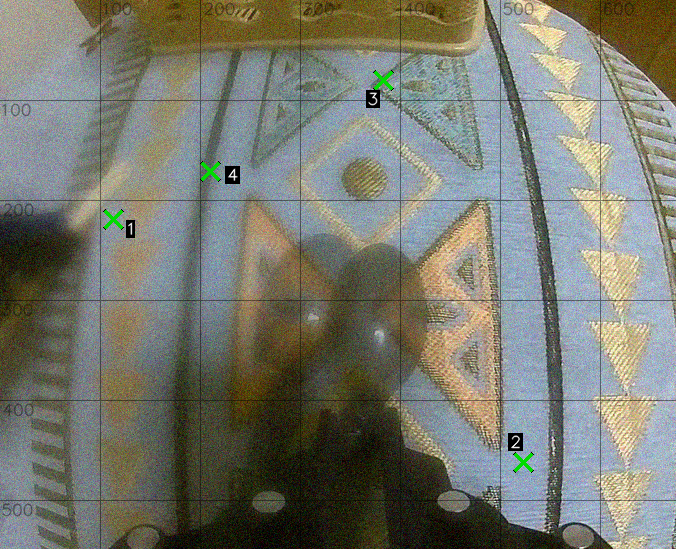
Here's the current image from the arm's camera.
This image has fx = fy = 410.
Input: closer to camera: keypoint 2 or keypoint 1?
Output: keypoint 2
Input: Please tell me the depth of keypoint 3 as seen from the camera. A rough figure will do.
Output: 7 in
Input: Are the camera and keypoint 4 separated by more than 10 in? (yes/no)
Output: no
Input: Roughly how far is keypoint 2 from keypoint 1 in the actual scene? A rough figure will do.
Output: 8 in
